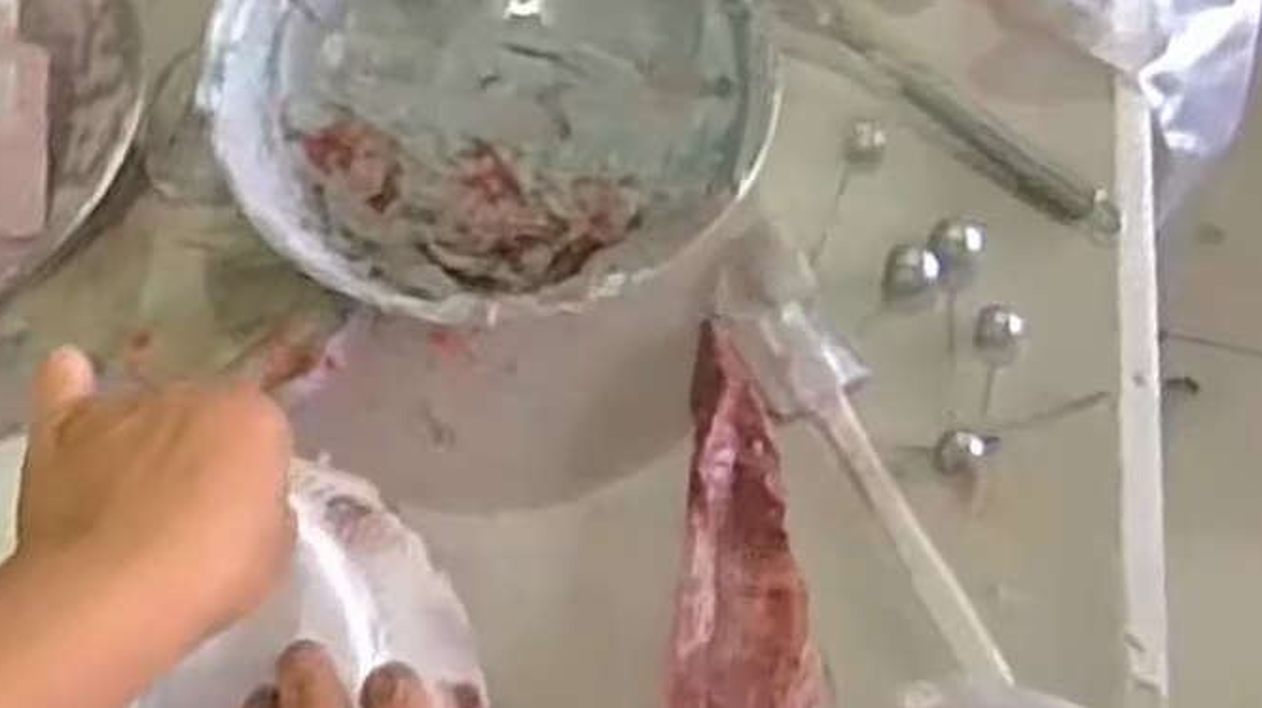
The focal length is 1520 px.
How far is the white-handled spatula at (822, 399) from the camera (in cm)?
64.5
